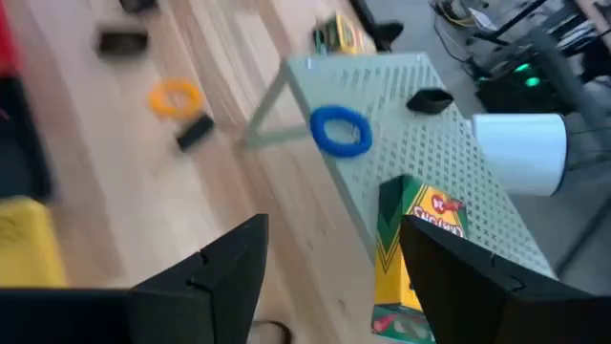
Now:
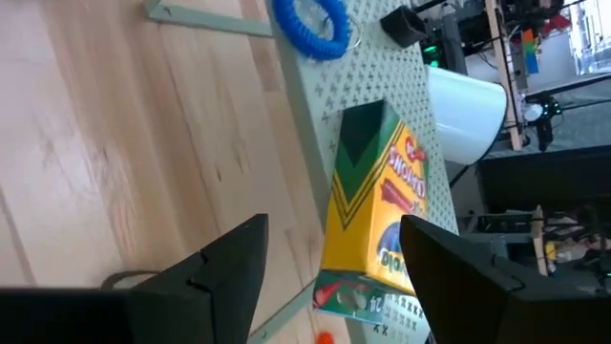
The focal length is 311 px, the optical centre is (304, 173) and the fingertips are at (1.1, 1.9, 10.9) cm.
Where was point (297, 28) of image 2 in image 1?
[328, 142]
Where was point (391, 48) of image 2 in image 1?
[422, 119]
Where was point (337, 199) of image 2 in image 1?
[380, 252]
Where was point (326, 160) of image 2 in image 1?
[370, 225]
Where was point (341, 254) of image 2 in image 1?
[385, 291]
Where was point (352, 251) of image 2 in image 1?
[392, 288]
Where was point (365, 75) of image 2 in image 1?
[397, 151]
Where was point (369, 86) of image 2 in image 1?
[403, 159]
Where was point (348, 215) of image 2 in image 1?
[387, 262]
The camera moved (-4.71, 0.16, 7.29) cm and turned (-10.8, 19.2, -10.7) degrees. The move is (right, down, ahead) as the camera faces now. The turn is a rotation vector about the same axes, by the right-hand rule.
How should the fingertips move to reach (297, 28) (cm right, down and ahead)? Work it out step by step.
Match in image 1: (328, 142)
Lens distortion: small
Without the rotation = (328, 142) rotated by (10.8, -19.2, 10.7) degrees = (233, 74)
Disparity in x = 233 - 297 = -64 px
Pixels from centre = 233 - 304 = -71 px
Depth = (focal length * move right - pixels from centre * move ahead) / disparity = (311 * (-4.71) - (-71) * 7.29) / (-64) = (-1464.81 - (-517.59)) / (-64) = -947.22 / (-64) = 14.8 cm
Right of the camera = (x - centre x) * depth / focal length = (297 - 304) * 14.8 / 311 = -0.3 cm
Down from the camera = (y - centre y) * depth / focal length = (28 - 173) * 14.8 / 311 = -6.9 cm
From the fingertips = (right, down, depth) - fingertips = (-0.3, -6.9, 14.8) - (1.1, 1.9, 10.9) = (-1.4, -8.8, 3.9) cm
Between the fingers? no
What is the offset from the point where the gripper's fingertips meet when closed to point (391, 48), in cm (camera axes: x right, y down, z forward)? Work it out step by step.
Match in image 1: (422, 119)
Lens distortion: small
Without the rotation = (422, 119) rotated by (10.8, -19.2, 10.7) degrees = (328, 75)
Disparity in x = 328 - 391 = -63 px
Pixels from centre = 328 - 304 = 24 px
Depth = (focal length * move right - pixels from centre * move ahead) / disparity = (311 * (-4.71) - 24 * 7.29) / (-63) = (-1464.81 - 174.96) / (-63) = -1639.77 / (-63) = 26.0 cm
Right of the camera = (x - centre x) * depth / focal length = (391 - 304) * 26.0 / 311 = 7.3 cm
Down from the camera = (y - centre y) * depth / focal length = (48 - 173) * 26.0 / 311 = -10.5 cm
From the fingertips = (right, down, depth) - fingertips = (7.3, -10.5, 26.0) - (1.1, 1.9, 10.9) = (6.2, -12.4, 15.1) cm
Between the fingers? no
